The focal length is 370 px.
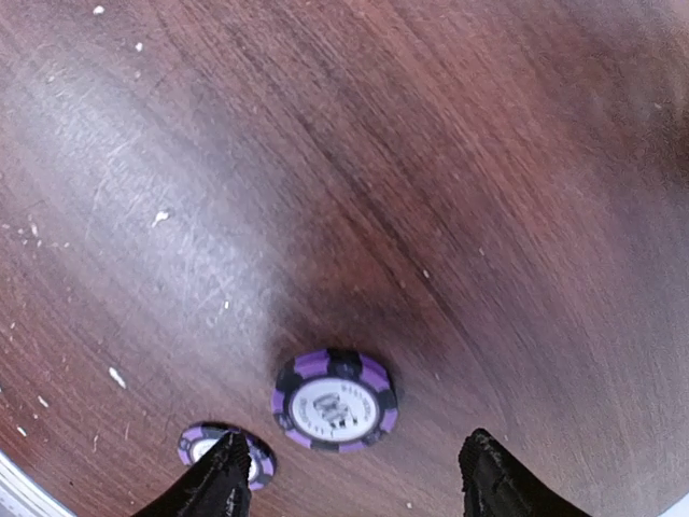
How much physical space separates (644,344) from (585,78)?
10.2 centimetres

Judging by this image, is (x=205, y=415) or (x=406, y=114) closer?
(x=406, y=114)

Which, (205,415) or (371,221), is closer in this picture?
(371,221)

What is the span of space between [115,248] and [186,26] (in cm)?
6.8

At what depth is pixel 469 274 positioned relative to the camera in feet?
0.322

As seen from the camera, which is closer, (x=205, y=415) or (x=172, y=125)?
(x=172, y=125)

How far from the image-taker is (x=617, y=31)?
2.86 inches

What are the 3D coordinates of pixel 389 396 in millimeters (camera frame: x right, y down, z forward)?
(12, 42, 104)

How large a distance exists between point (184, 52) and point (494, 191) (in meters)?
0.089

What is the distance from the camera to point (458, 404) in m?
0.114

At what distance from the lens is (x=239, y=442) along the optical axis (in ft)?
0.284

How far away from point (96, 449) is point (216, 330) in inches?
4.44

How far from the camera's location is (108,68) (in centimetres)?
7.8

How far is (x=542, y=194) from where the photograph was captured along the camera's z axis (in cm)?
9.0

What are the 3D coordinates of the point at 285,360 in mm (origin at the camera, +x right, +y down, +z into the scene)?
(-20, 32, 108)

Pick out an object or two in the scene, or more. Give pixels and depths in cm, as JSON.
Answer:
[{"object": "purple chip", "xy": [335, 400], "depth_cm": 10.5}]

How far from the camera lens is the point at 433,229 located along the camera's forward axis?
0.094 m

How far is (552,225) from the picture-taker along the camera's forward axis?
9.3 cm
